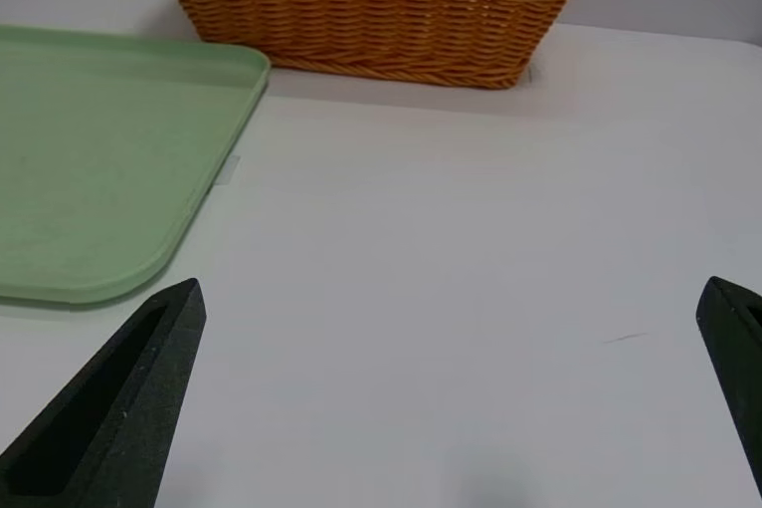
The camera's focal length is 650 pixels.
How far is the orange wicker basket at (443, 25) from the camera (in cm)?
43.8
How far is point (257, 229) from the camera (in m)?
0.311
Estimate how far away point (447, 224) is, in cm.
32.5
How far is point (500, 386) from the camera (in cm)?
24.5
